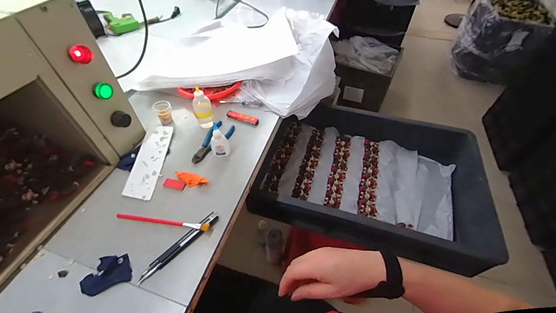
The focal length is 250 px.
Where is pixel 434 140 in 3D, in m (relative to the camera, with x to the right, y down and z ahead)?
(0.476, -0.047, 0.761)

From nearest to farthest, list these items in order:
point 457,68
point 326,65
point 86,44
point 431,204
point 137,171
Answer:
1. point 86,44
2. point 137,171
3. point 431,204
4. point 326,65
5. point 457,68

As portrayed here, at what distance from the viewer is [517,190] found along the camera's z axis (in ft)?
4.473

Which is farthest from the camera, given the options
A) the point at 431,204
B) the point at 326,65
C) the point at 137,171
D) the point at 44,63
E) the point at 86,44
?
the point at 326,65

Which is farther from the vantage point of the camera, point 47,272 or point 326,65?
point 326,65

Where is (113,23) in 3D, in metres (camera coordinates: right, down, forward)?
(-0.549, -0.445, 0.835)

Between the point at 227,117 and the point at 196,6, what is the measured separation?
0.716m

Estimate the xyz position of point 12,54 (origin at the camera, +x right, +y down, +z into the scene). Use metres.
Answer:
(-0.329, -0.126, 0.310)

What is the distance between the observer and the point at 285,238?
0.957 metres

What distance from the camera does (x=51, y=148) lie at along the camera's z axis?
48.0cm

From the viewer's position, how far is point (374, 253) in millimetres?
372

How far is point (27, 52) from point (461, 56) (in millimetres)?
2778

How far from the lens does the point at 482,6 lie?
6.881ft

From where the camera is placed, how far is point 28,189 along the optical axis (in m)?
0.427

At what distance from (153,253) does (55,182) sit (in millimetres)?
220

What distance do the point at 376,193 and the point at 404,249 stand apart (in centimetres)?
17.4

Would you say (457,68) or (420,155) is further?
(457,68)

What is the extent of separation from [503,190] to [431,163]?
99.2cm

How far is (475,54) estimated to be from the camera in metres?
2.073

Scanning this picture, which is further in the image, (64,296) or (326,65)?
(326,65)

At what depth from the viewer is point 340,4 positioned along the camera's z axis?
2.004 m

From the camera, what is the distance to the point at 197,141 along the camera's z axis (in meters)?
0.552

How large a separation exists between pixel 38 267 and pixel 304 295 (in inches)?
15.53
